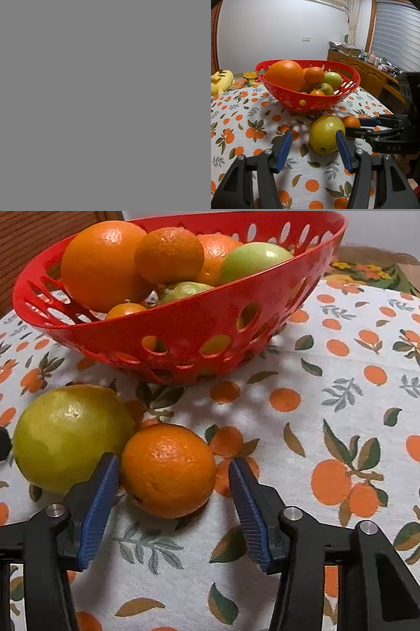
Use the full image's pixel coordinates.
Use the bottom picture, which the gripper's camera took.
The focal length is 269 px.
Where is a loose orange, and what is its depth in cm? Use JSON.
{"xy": [168, 470], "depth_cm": 10.5}
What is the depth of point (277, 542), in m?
0.07
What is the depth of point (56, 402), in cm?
12.5
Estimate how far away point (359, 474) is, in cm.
11.7
